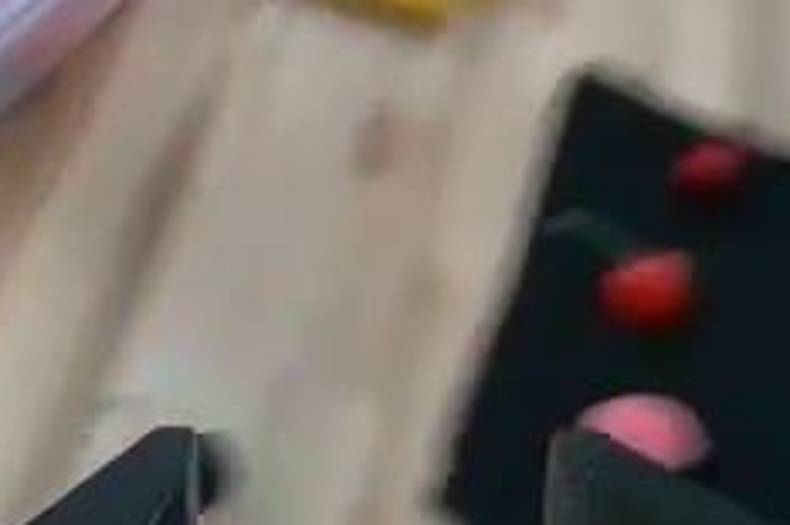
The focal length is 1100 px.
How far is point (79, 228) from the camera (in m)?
0.395
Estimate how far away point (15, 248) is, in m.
0.385
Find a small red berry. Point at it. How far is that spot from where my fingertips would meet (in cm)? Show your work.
Where the fingertips would meet: at (393, 486), depth ≈ 11.0 cm
Small red berry: at (649, 282), depth ≈ 41.8 cm
Ahead = object depth - fingertip depth = 41.8 - 11.0 = 30.8 cm
Right of the fingertips ≈ 12.6 cm
Down from the fingertips ≈ -2.3 cm
Distance = sqrt(ahead^2 + right^2 + down^2) = sqrt(30.8^2 + 12.6^2 + (-2.3)^2) = 33.4 cm
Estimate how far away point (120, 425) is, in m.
0.364
